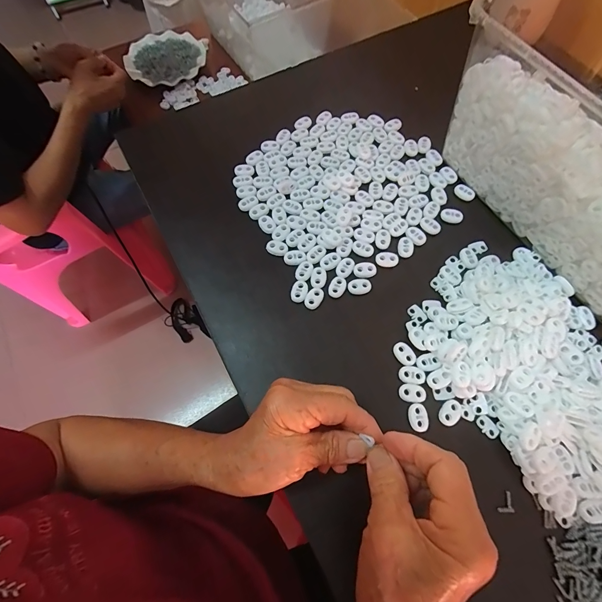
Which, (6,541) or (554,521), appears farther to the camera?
(554,521)

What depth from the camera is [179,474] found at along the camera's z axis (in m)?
0.246

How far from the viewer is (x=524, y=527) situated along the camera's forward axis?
24.9 centimetres

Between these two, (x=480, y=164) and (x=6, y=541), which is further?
(x=480, y=164)

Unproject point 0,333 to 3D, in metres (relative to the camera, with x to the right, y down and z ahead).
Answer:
(-1.329, 0.142, 1.448)

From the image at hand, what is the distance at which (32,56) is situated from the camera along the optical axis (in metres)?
0.714

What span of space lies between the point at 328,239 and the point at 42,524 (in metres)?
0.310

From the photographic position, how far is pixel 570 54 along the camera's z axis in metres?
0.426

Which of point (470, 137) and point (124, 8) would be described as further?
point (124, 8)

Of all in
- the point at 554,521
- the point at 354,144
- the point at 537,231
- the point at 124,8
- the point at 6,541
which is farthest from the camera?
the point at 124,8

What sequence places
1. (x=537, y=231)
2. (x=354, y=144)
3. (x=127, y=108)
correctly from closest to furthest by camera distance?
(x=537, y=231) → (x=354, y=144) → (x=127, y=108)

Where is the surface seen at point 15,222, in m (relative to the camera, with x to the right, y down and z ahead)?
(-0.543, -0.149, 0.623)

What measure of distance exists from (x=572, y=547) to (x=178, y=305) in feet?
3.513

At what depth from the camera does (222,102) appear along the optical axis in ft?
1.382

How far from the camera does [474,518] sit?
0.552ft

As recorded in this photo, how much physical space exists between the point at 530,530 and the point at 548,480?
41mm

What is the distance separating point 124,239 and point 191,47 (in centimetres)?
51.1

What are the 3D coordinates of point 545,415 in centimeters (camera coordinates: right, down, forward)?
(18.8, 8.8, 25.2)

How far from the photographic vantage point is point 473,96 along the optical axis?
11.91 inches

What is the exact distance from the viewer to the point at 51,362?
1.549m

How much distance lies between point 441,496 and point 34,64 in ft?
3.438

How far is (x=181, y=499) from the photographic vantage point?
322 mm

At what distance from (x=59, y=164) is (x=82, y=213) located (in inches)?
7.18
